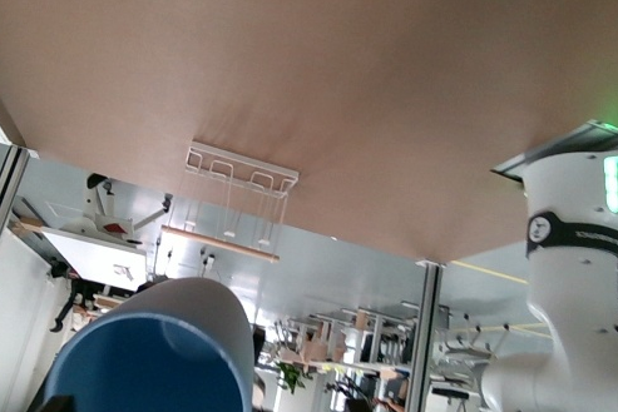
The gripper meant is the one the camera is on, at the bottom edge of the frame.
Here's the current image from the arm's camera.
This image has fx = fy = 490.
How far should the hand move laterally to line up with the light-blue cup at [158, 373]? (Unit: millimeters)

34 mm to the left

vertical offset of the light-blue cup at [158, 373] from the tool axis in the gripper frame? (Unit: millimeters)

23 mm down

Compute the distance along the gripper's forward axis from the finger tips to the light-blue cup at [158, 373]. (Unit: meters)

approx. 0.088 m

